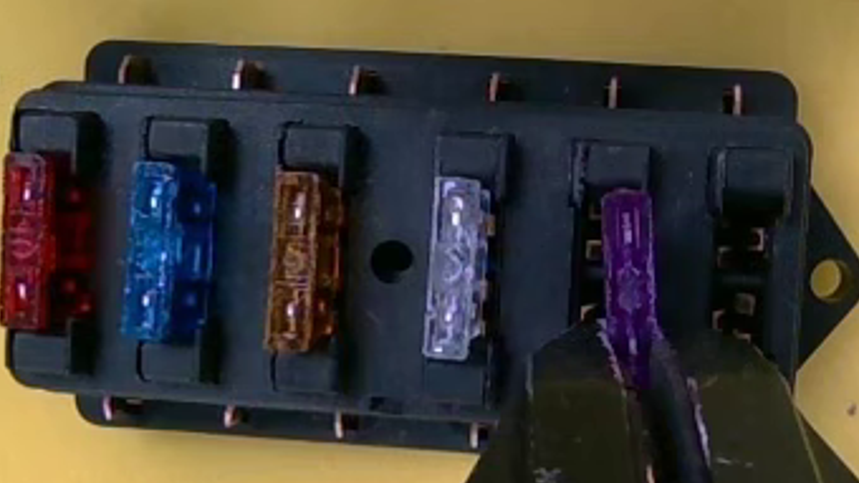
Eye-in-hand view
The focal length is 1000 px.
Query: When pixel columns are numbered from the left, which object has the smaller column index, the red fuse @ <34, 241> or the purple fuse @ <625, 294>?
Result: the red fuse
Query: Is the list [the pale grey fuse @ <461, 269>, the orange-brown fuse @ <294, 261>] already sorted by image x from smallest to largest, with x growing rightward?
Result: no
Query: After a 180-degree roll of the camera about its lens axis, is the purple fuse @ <625, 294> pictured to the left or right of the pale grey fuse @ <461, 269>?
Result: left
Query: If the photo were flipped vertically, which side would the blue fuse @ <168, 251> be on, right or left?
Result: left
Query: Imagine looking back at the camera from the far side of the scene. Would the orange-brown fuse @ <294, 261> be on your left or right compared to the red fuse @ <34, 241>?
Result: left
